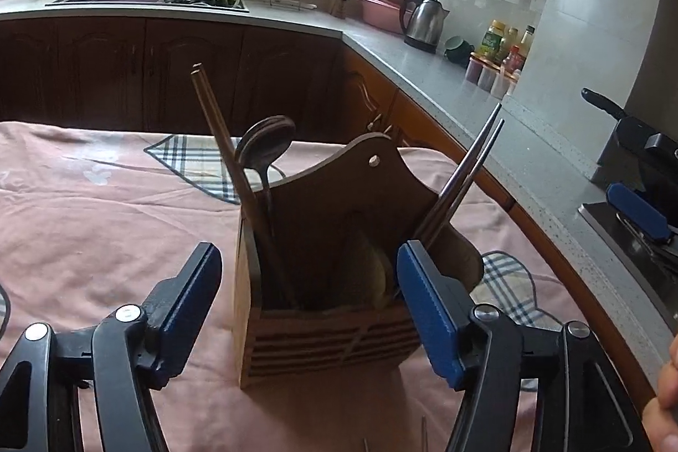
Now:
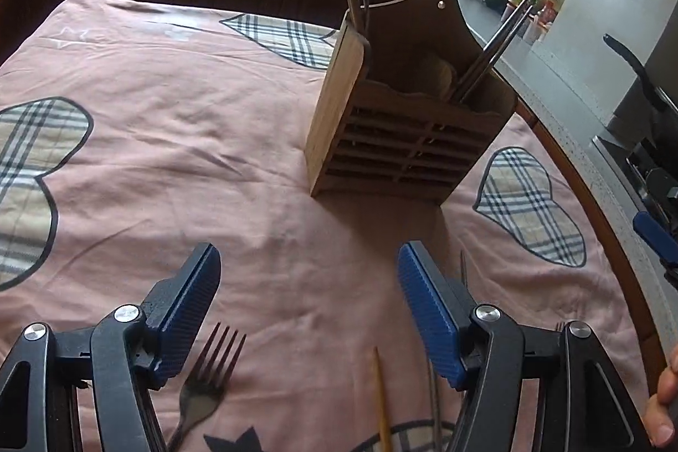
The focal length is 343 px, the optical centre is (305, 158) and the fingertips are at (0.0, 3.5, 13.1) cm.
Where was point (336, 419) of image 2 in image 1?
out of view
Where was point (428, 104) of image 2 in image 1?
[354, 317]
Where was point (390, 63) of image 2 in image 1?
[311, 246]
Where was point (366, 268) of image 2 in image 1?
out of view
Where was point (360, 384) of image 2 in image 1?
out of view
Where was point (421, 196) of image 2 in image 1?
[372, 367]
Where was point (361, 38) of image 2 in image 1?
[252, 259]
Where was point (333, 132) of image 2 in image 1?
[243, 348]
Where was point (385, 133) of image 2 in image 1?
[308, 345]
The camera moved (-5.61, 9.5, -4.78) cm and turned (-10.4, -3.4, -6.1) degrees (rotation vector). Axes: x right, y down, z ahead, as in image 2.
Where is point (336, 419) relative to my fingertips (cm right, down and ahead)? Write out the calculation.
In image 1: out of view, so can't triangulate
Estimated depth ≈ 16.1 cm
Right of the camera ≈ 1.9 cm
Down from the camera ≈ 15.6 cm
From the fingertips = (right, down, depth) − fingertips = (1.9, 15.6, 16.1) − (0.0, 3.5, 13.1) = (1.9, 12.1, 3.0) cm
Is that point where the fingertips would close? no
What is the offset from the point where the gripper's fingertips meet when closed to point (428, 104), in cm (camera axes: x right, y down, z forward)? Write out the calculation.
In image 1: (354, 317)
Lens distortion: too large to triangulate
Estimated depth ≈ 23.0 cm
Right of the camera ≈ 8.7 cm
Down from the camera ≈ -3.8 cm
From the fingertips = (right, down, depth) − fingertips = (8.7, -3.8, 23.0) − (0.0, 3.5, 13.1) = (8.7, -7.3, 9.9) cm
Is that point where the fingertips would close? no
